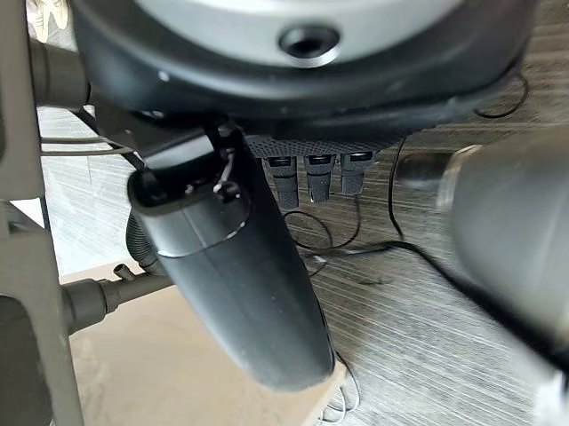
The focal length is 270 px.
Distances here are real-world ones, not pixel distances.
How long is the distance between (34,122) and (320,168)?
0.778ft

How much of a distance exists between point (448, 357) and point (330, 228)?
1.290 feet

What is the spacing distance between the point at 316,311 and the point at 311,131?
63 mm

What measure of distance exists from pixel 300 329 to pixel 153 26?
0.09 meters

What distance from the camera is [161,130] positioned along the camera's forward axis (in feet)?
0.20

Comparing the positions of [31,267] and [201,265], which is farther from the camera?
[31,267]

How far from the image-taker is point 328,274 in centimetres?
74.6

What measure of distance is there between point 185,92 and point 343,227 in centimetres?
66.3

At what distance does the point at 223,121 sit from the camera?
0.06 metres

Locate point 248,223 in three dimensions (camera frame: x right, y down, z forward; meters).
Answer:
(-0.009, 0.000, 0.070)

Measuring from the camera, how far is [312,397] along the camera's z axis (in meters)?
0.62

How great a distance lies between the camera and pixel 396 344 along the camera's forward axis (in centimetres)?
66.0

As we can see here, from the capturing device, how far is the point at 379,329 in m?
0.68

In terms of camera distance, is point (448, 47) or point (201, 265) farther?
point (201, 265)

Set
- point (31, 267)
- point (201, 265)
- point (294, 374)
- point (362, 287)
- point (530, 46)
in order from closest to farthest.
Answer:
point (201, 265)
point (294, 374)
point (31, 267)
point (530, 46)
point (362, 287)

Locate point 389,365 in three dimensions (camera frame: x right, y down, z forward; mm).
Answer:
(272, 363, 680)

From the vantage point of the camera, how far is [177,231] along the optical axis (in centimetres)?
6.3

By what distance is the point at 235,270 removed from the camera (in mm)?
71

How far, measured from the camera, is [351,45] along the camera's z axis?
0.145ft

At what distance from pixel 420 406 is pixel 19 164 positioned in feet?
2.81

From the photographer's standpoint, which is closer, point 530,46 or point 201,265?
point 201,265

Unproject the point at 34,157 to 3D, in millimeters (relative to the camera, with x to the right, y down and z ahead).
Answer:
(-200, -53, 212)

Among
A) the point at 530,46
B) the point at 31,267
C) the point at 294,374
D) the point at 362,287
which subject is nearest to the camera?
the point at 294,374
